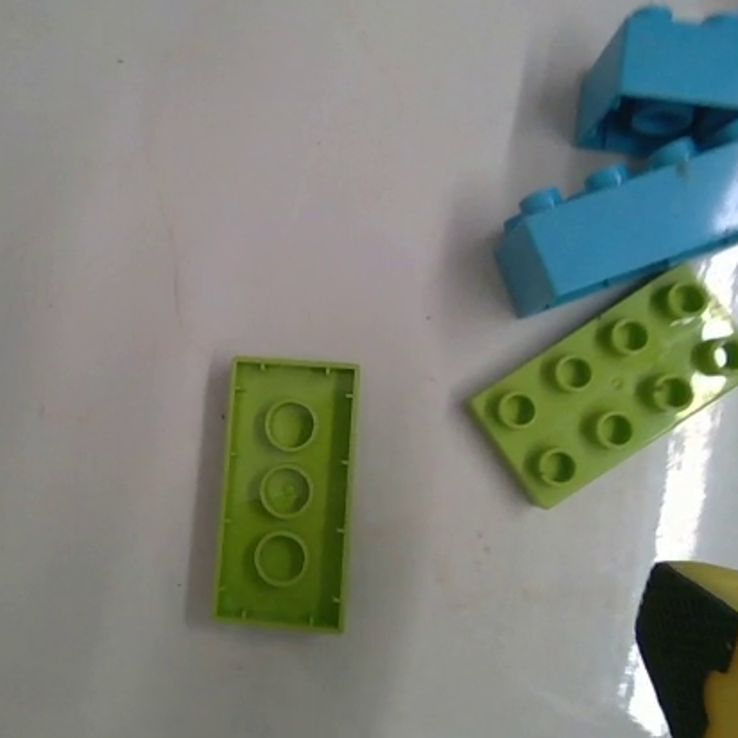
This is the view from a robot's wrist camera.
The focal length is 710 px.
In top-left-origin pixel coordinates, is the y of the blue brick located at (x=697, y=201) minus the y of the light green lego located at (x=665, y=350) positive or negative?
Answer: negative
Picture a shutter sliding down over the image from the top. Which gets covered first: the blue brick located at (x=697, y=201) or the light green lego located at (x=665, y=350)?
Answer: the blue brick
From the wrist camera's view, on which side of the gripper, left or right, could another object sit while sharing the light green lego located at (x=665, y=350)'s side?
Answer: right
